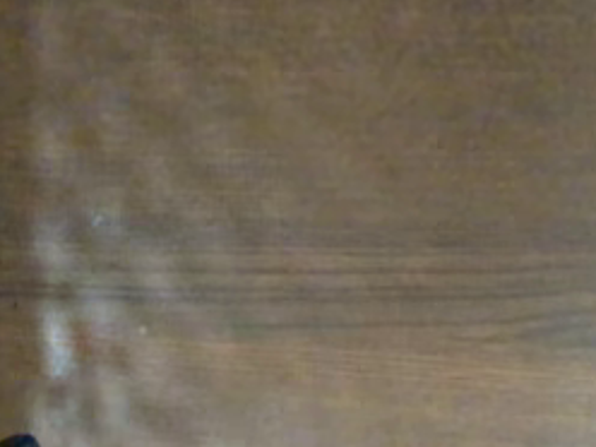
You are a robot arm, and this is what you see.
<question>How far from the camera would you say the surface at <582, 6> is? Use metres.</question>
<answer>0.251 m</answer>
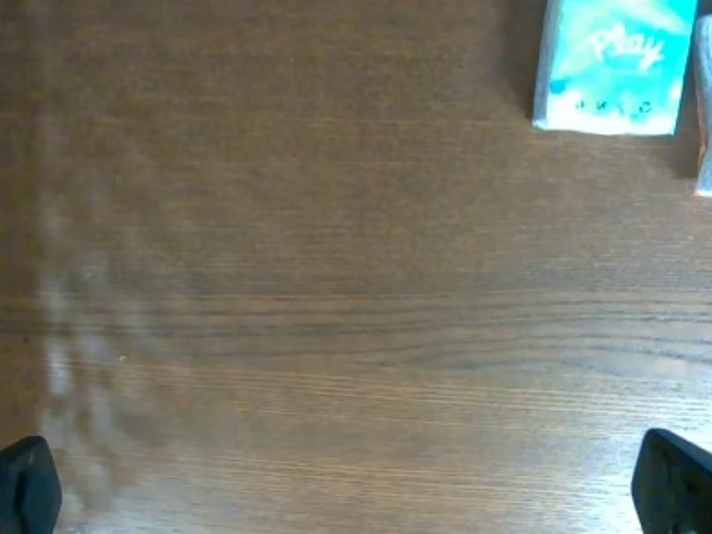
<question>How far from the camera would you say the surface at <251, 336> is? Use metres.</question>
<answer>0.295 m</answer>
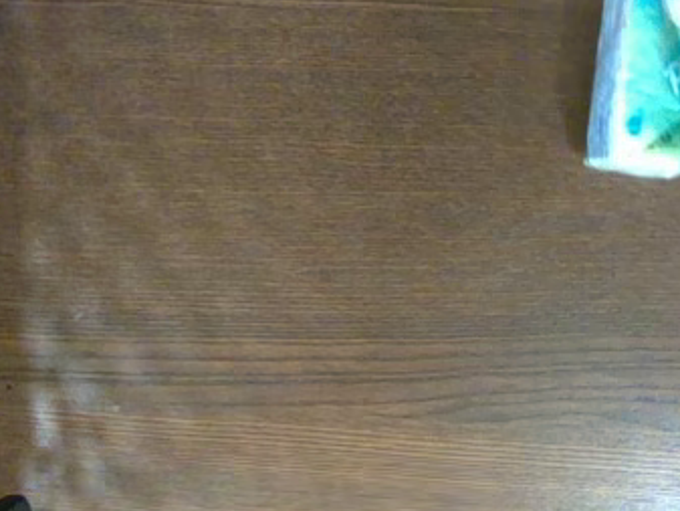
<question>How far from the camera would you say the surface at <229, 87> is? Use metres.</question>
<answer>0.280 m</answer>
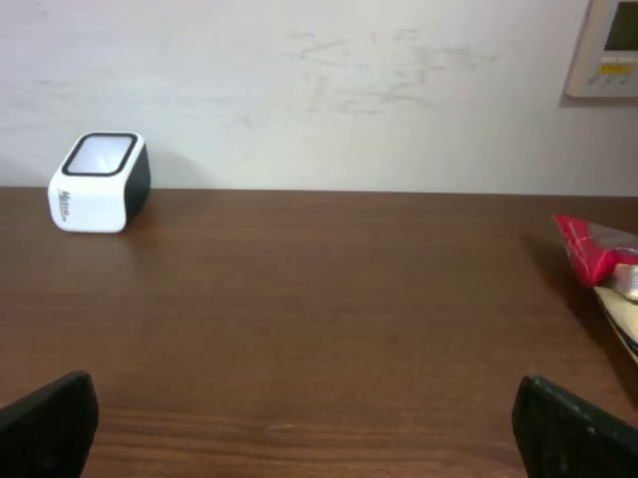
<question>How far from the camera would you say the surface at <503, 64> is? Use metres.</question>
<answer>0.555 m</answer>
